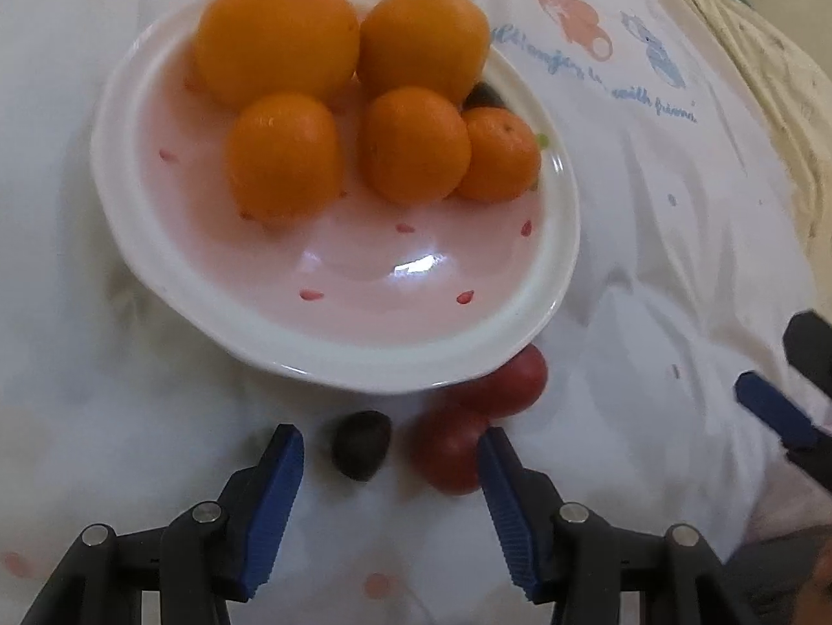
If the image were flipped only top to bottom, which side of the red fruit located at (510, 388) would the small dark round fruit located at (362, 434) be on, left or right? Answer in JSON.
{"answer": "left"}
To bring the small dark round fruit located at (362, 434) toward the red fruit located at (510, 388), should the gripper drag it leftward in the image? Answer in JSON.
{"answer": "no"}
